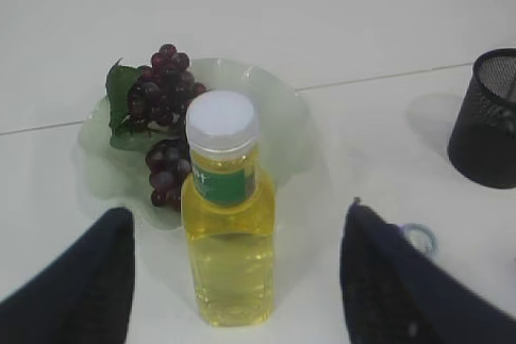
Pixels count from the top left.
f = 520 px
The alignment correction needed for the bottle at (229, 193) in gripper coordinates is 3 millimetres to the left and 85 millimetres down.
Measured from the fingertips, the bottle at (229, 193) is 186 millimetres away.
